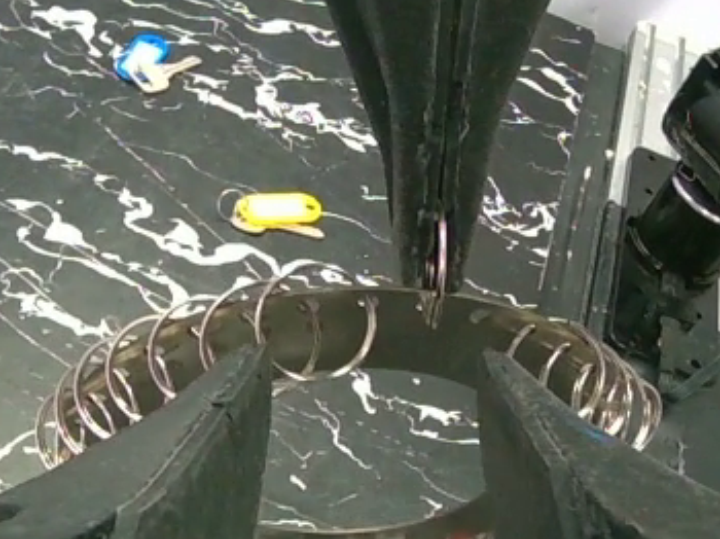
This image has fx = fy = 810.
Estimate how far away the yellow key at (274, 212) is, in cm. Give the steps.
Actual size ≈ 5.2 cm
Edge pixels: (233, 210), (324, 215)
Apparent size = sqrt((324 - 233)^2 + (215 - 210)^2) = 91 px
Distance = focal length * actual size / apparent size = 810 * 5.2 / 91 = 46.3 cm
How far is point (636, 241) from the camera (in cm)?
52.1
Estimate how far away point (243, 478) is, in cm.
11.7
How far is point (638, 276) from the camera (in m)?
0.511
